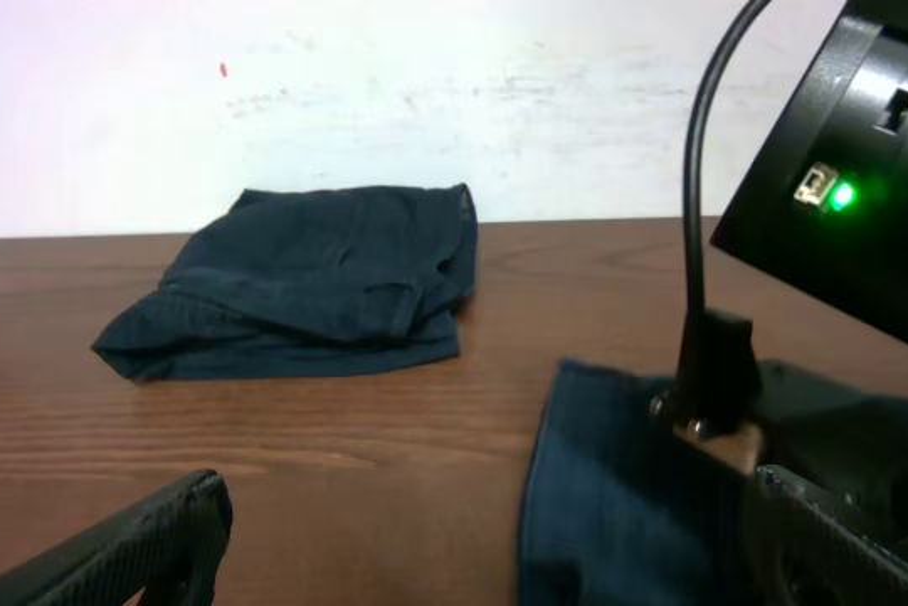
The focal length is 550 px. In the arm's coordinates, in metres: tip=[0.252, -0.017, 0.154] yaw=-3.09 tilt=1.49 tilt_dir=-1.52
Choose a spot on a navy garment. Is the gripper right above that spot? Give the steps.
Navy garment: at (313, 288)
Going straight down, the gripper lands: below the image
Gap right in the image ≈ -0.119 m
Gap up in the image ≈ 0.268 m
Image right, in the arm's axes = (cos(yaw), sin(yaw)) = (cos(-3.09), sin(-3.09)) = (-0.999, -0.052)
Image up, in the arm's axes = (-sin(yaw), cos(yaw)) = (0.052, -0.999)
Move = gap right × image right + gap up × image up = -0.119 × (-0.999, -0.052) + 0.268 × (0.052, -0.999) = (0.133, -0.262) m
Goal = tip + move = (0.252, -0.017) + (0.133, -0.262) = (0.385, -0.279) m
Length of the move = √(0.133² + (-0.262)²) = 0.294 m
Lined up (within 0.02 m)? 0.294 ≥ 0.02, so no
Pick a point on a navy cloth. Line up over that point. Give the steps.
Navy cloth: at (628, 532)
Going straight down, the gripper lands: below the image
Gap right in the image ≈ 0.074 m
Gap up in the image ≈ 0.109 m
Image right, in the arm's axes = (cos(yaw), sin(yaw)) = (cos(-3.09), sin(-3.09)) = (-0.999, -0.052)
Image up, in the arm's axes = (-sin(yaw), cos(yaw)) = (0.052, -0.999)
Move = gap right × image right + gap up × image up = 0.074 × (-0.999, -0.052) + 0.109 × (0.052, -0.999) = (-0.068, -0.113) m
Goal = tip + move = (0.252, -0.017) + (-0.068, -0.113) = (0.184, -0.130) m
Length of the move = √((-0.068)² + (-0.113)²) = 0.132 m
Lined up to begin with (within 0.02 m)? 0.132 ≥ 0.02, so no
